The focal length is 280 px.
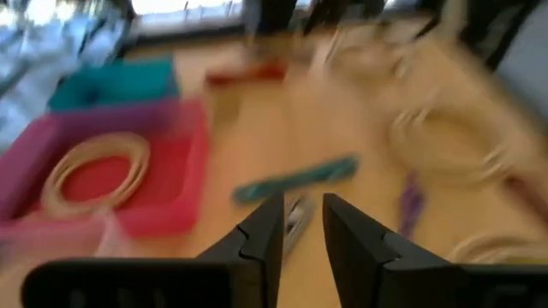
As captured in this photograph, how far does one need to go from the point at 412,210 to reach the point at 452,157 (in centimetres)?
11.3

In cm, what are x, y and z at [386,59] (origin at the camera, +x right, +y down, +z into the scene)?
(21.5, -19.1, 54.0)

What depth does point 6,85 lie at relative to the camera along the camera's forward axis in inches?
94.40

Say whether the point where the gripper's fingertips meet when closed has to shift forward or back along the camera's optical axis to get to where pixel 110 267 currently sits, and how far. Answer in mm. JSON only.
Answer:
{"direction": "back", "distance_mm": 74}

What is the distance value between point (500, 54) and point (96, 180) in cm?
90.5

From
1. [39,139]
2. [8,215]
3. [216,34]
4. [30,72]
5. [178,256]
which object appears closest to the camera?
[178,256]

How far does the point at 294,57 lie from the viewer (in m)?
0.577

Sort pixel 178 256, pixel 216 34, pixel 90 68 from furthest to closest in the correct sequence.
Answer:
pixel 216 34 > pixel 90 68 > pixel 178 256

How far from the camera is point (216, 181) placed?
0.379m

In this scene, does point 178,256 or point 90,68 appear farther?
point 90,68

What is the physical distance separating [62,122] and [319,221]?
0.415m

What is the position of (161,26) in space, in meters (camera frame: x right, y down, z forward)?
(-0.298, -0.338, 0.710)

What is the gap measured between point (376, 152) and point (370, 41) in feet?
1.022

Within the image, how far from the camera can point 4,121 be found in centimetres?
202.4

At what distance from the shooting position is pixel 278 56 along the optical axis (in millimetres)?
587

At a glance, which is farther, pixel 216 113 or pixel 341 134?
pixel 216 113

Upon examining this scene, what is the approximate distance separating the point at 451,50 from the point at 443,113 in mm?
211

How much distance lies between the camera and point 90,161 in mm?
422

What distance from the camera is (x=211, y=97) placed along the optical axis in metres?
0.511

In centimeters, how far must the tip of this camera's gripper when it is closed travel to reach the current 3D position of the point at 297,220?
22.7

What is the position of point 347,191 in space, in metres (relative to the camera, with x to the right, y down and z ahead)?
(0.089, 0.043, 0.350)

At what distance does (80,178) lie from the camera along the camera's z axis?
40.1 cm

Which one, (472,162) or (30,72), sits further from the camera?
(30,72)

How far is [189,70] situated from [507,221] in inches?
22.85

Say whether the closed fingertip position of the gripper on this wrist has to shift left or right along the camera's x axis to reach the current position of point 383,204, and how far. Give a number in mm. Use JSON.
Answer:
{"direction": "right", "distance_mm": 118}

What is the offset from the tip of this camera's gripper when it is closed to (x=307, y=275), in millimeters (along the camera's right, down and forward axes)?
(22, 104, 177)

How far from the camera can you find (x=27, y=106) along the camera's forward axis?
213.9 centimetres
